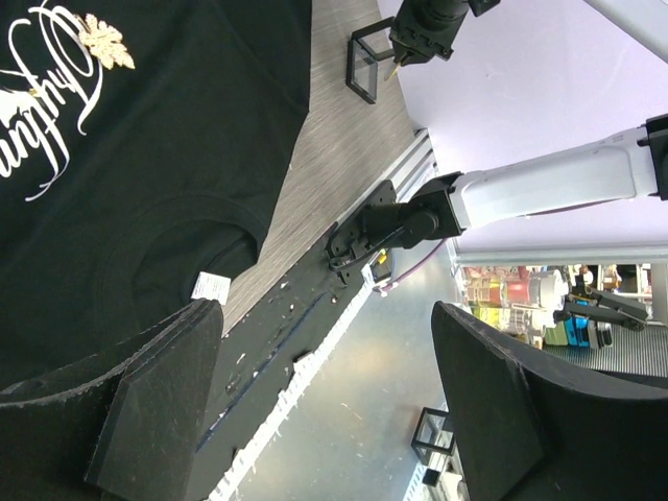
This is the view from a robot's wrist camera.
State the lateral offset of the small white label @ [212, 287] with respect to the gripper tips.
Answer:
0.105 meters to the left to line up with the small white label @ [212, 287].
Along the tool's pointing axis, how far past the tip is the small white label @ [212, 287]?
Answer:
The small white label @ [212, 287]: 0.129 meters.
